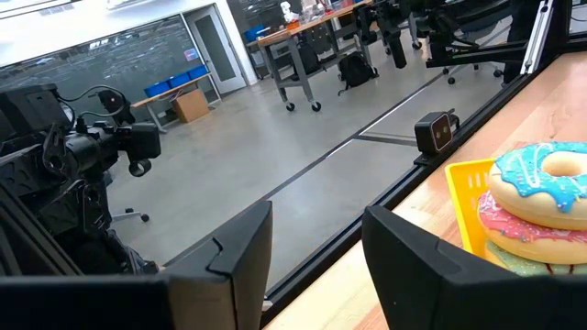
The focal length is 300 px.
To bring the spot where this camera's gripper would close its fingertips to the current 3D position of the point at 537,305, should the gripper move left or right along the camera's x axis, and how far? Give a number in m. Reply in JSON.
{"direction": "right", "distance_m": 0.022}

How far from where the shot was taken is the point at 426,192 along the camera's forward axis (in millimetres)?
375

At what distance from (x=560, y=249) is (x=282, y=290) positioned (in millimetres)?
232

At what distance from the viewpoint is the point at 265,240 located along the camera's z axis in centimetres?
8.7

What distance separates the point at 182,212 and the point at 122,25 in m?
3.910

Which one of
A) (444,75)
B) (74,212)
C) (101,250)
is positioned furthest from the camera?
(444,75)

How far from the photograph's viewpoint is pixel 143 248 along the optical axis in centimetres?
222.0

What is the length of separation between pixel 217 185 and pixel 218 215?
22.99 inches

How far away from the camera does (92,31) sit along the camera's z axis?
4.556 meters

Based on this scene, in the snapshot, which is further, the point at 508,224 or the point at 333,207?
the point at 333,207

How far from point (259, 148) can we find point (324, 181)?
127.1 cm

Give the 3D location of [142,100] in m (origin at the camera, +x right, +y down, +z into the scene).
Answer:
(-2.549, -1.074, 5.034)

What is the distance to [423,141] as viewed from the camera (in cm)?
42.3

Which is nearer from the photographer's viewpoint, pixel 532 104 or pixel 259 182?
pixel 532 104

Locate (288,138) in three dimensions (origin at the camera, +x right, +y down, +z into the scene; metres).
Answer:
(-0.047, -0.271, 3.270)

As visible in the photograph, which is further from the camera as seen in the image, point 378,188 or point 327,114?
point 327,114

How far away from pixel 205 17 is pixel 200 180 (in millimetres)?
3773

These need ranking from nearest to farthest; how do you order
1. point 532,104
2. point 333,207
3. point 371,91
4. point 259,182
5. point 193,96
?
1. point 532,104
2. point 333,207
3. point 259,182
4. point 371,91
5. point 193,96

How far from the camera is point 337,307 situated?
0.897 ft

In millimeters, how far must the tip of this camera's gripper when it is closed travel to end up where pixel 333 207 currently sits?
1807

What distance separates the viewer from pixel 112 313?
0.114ft

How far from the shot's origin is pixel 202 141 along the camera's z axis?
444.1cm

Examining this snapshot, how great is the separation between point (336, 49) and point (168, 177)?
103.98 inches

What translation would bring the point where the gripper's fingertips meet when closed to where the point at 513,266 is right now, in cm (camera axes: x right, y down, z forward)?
(13.2, 4.8, 8.2)

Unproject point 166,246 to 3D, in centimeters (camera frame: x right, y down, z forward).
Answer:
(-91.2, 59.7, 214.4)

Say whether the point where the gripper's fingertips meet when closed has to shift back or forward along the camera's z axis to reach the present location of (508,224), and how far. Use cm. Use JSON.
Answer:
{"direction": "forward", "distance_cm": 8.9}

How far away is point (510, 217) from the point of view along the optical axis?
0.202 meters
